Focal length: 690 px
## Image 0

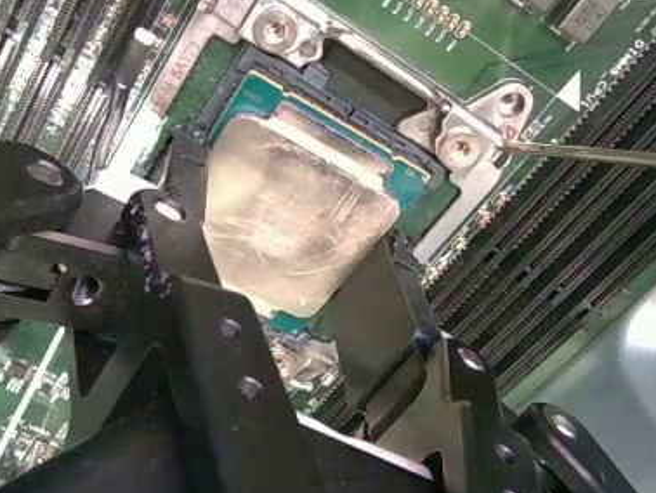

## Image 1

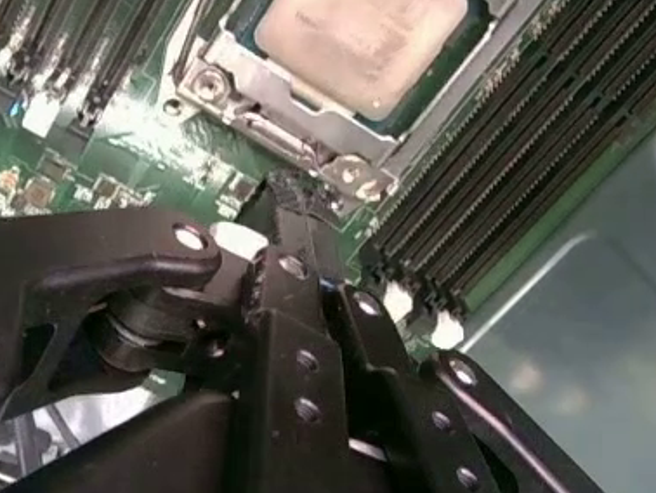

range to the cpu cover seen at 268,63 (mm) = 179
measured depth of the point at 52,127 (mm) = 187
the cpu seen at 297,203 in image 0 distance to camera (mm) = 146
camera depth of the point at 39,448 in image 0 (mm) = 192
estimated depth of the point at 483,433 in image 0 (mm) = 100
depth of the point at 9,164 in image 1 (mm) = 191
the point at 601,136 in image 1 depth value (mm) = 204
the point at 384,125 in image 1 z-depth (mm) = 193
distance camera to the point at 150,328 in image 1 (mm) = 105
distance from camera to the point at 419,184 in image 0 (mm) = 150
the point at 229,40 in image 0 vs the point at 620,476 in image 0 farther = point at 229,40 in image 0
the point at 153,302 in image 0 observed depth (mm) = 92
